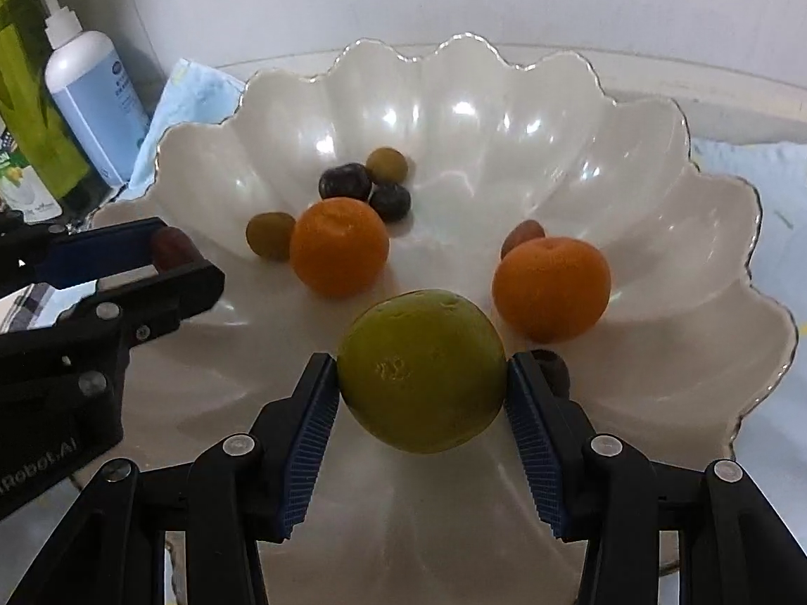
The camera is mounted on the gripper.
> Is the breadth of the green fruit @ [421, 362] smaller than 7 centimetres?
yes
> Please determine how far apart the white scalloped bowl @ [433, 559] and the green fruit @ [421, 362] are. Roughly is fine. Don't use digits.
seven centimetres
